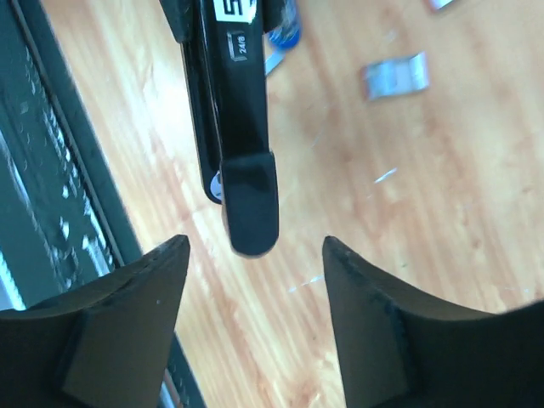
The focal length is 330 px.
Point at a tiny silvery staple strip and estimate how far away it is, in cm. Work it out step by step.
Pixel: (395, 76)
Opposite edges: (366, 83), (427, 70)
Apparent size = √((427 - 366)² + (83 - 70)²) = 62 px
Physical size ≈ 6.9 cm
Distance from the camera = focal length × physical size / apparent size = 330 × 6.9 / 62 = 36.7 cm
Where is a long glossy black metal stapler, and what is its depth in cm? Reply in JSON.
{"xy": [218, 33], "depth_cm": 12.3}
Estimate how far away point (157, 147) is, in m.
0.38
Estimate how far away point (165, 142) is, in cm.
37.7
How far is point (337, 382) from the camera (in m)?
0.40
